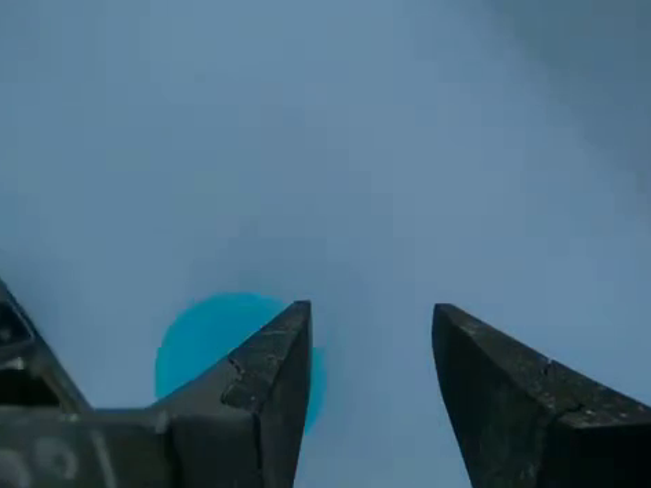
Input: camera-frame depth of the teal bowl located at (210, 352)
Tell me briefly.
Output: Roughly 33.6 cm.
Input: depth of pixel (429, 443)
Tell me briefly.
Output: Roughly 33.1 cm.
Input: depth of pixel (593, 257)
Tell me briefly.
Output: Roughly 32.2 cm.
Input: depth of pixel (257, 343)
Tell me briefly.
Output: Roughly 8.0 cm.
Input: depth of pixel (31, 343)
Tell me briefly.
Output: Roughly 35.8 cm.
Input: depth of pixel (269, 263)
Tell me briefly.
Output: Roughly 34.4 cm.
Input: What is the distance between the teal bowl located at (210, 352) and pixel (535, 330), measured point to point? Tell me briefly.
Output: roughly 24.3 cm
